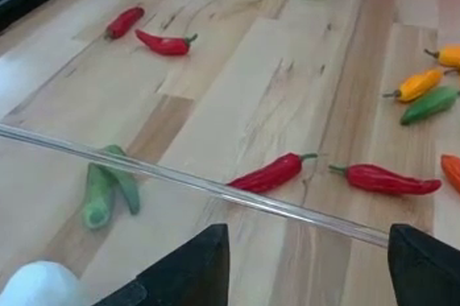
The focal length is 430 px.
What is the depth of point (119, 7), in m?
0.44
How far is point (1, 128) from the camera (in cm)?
30.2
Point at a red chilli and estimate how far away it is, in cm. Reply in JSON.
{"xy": [369, 178], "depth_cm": 26.0}
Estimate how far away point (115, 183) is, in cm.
25.9
